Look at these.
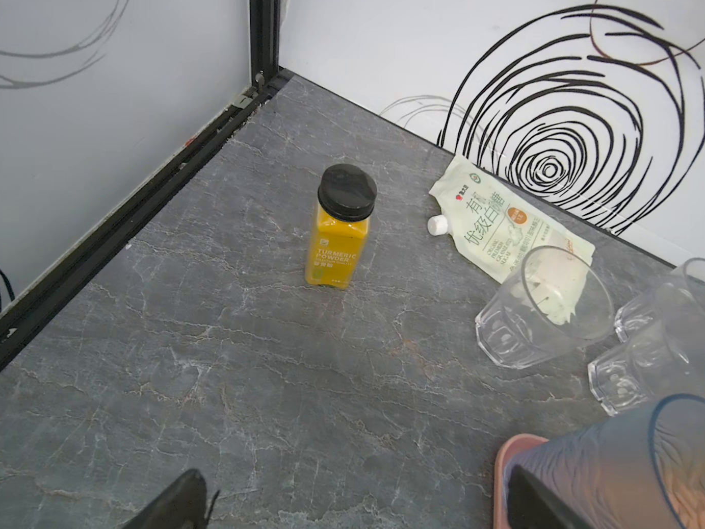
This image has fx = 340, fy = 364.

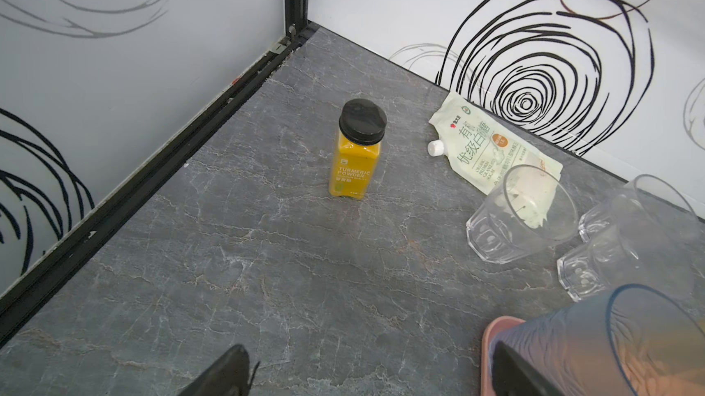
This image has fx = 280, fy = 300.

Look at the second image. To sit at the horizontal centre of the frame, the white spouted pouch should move left.
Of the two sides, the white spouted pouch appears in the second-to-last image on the right.
